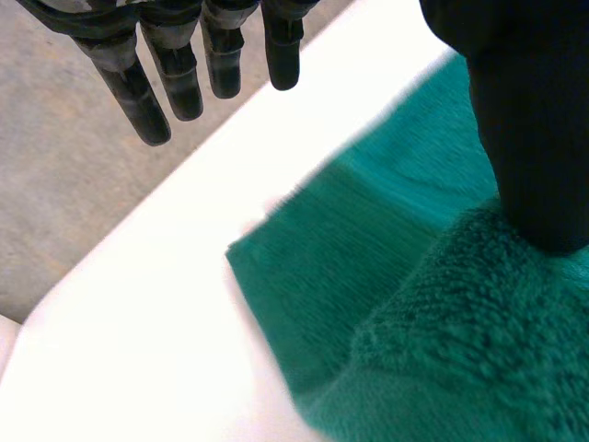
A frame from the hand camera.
Is the point at x=207, y=232 less than 15 centimeters from the camera? Write 1 for yes and 0 for no. -> 0
How far from the camera would you say the point at x=116, y=217 is? Roughly is fine. -> 51 centimeters
From where this photo was taken, how far away is the point at x=244, y=135? Roughly is fine. -> 47 centimeters
please estimate depth for the point at x=370, y=72
Roughly is fine. -> 38 centimeters
Next: the point at x=185, y=398 or the point at x=19, y=352, which is closer to the camera? -> the point at x=185, y=398
What's the distance from my viewpoint to the point at x=123, y=201? Roughly is fine. -> 51 centimeters
